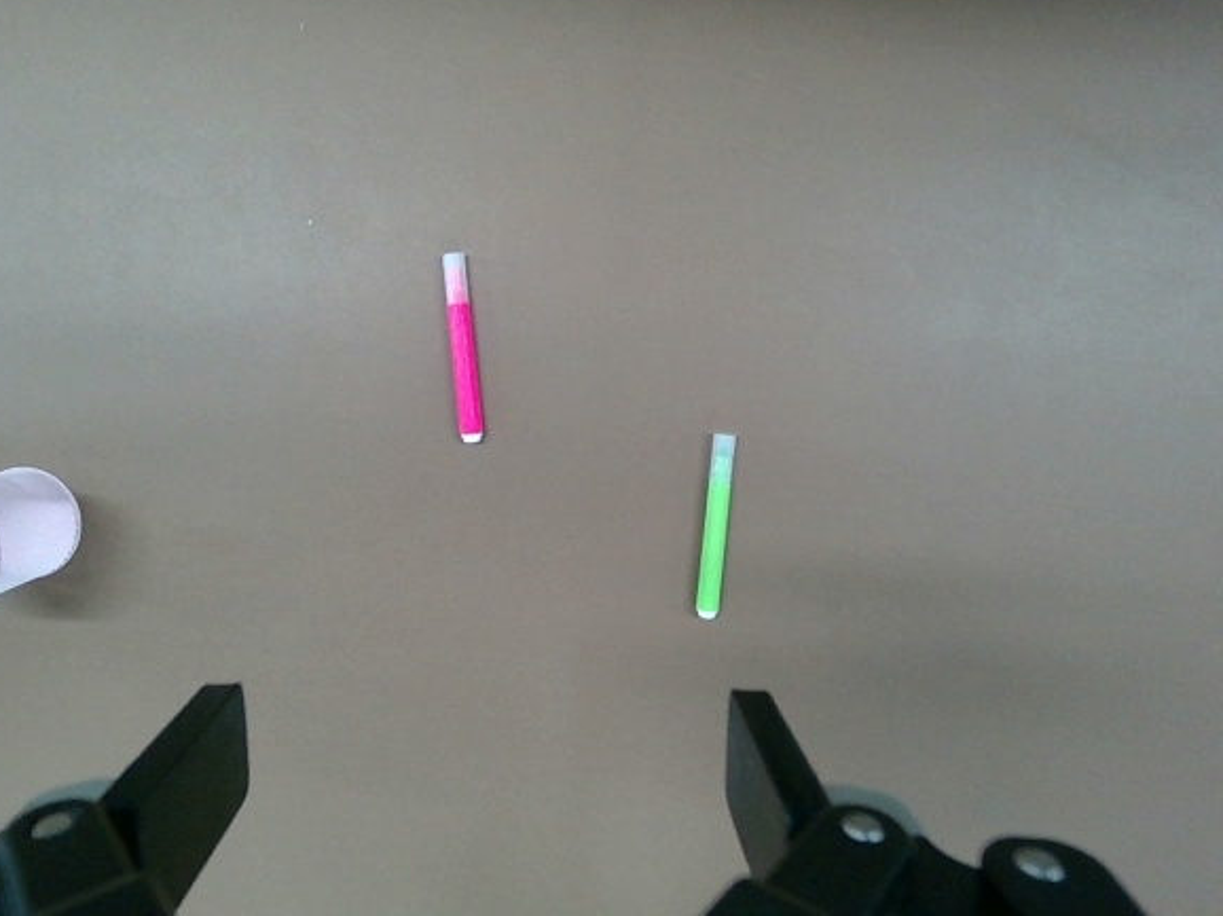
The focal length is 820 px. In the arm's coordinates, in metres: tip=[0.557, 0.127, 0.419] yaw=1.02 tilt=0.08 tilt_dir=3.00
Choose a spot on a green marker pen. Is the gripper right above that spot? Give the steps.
Green marker pen: pixel (722, 449)
Going straight down, the gripper lands at: (551, 472)
Gap right in the image ≈ 0.121 m
Gap up in the image ≈ 0.015 m
Image right, in the arm's axes = (cos(yaw), sin(yaw)) = (cos(1.02), sin(1.02)) = (0.523, 0.852)
Image up, in the arm's axes = (-sin(yaw), cos(yaw)) = (-0.852, 0.523)
Move = gap right · image right + gap up · image up = 0.121 · (0.523, 0.852) + 0.015 · (-0.852, 0.523) = (0.051, 0.111) m
Goal = tip + move = (0.557, 0.127) + (0.051, 0.111) = (0.608, 0.238) m
Length of the move = √(0.051² + 0.111²) = 0.122 m
Lined up (within 0.02 m)? 0.122 ≥ 0.02, so no
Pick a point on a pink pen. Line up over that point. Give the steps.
Pink pen: pixel (453, 261)
Going straight down, the gripper lands at: (551, 472)
Gap right in the image ≈ -0.066 m
Gap up in the image ≈ 0.149 m
Image right, in the arm's axes = (cos(yaw), sin(yaw)) = (cos(1.02), sin(1.02)) = (0.523, 0.852)
Image up, in the arm's axes = (-sin(yaw), cos(yaw)) = (-0.852, 0.523)
Move = gap right · image right + gap up · image up = -0.066 · (0.523, 0.852) + 0.149 · (-0.852, 0.523) = (-0.161, 0.022) m
Goal = tip + move = (0.557, 0.127) + (-0.161, 0.022) = (0.396, 0.149) m
Length of the move = √((-0.161)² + 0.022²) = 0.162 m
Lined up before moving (within 0.02 m)? 0.162 ≥ 0.02, so no
